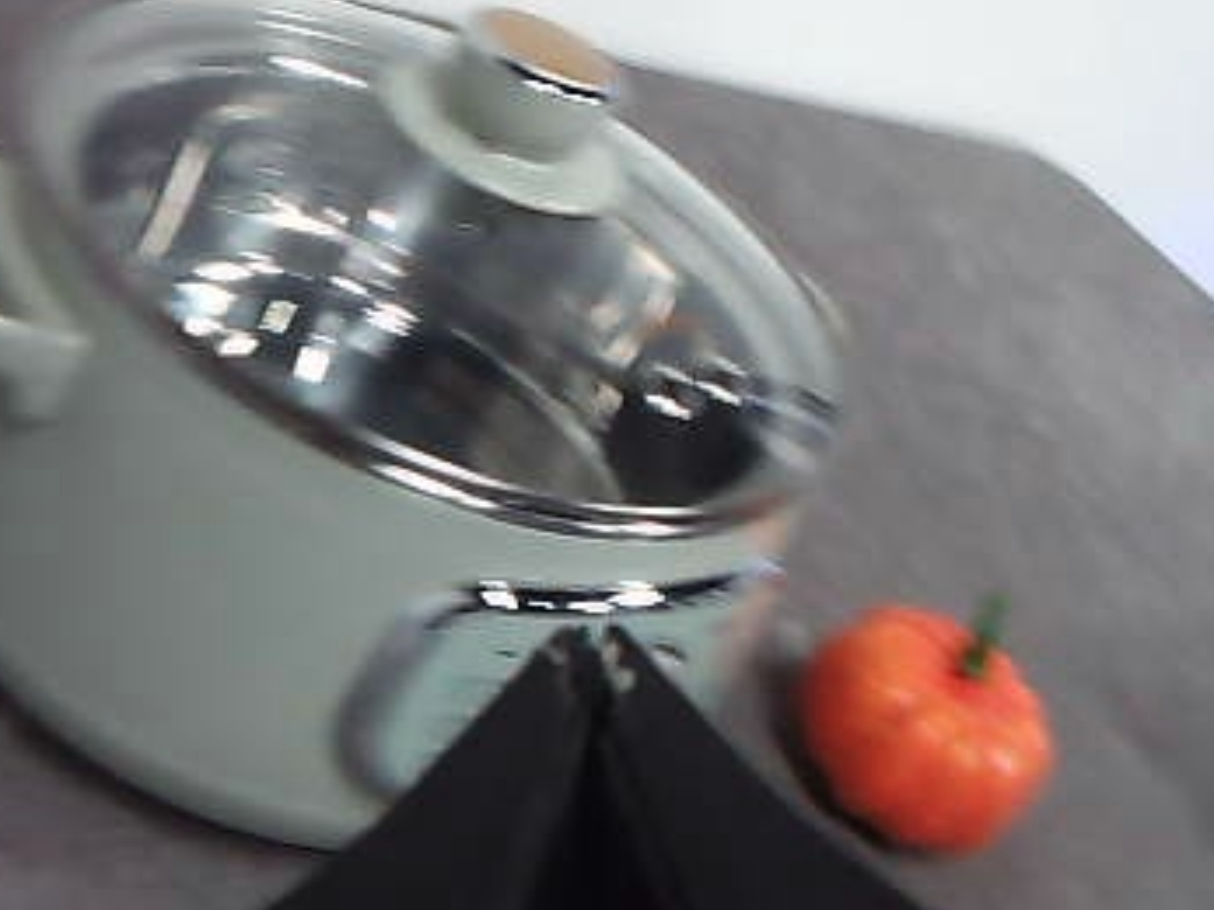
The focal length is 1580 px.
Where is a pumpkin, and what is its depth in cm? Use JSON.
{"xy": [925, 719], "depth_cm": 51.5}
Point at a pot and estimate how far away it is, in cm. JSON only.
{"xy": [285, 467], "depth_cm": 34.5}
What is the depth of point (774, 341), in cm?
48.9
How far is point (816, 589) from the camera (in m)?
0.63
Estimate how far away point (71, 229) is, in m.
0.36
